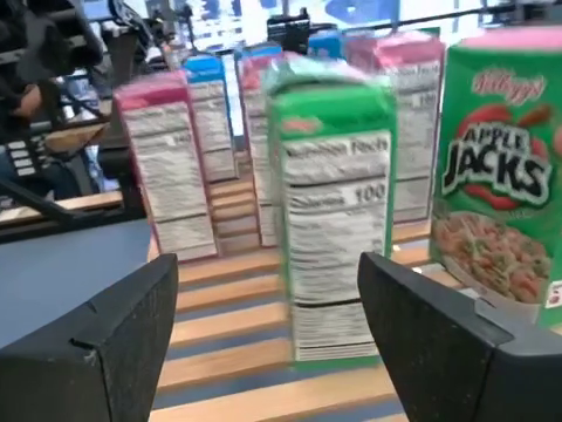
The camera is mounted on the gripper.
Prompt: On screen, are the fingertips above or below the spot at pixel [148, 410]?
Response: Above.

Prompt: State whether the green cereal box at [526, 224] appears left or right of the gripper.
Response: Right.

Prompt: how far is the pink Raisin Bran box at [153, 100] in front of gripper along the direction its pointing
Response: 13.1cm.

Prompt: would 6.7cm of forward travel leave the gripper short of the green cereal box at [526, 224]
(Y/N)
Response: N.

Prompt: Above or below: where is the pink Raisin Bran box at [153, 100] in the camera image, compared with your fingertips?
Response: Above.

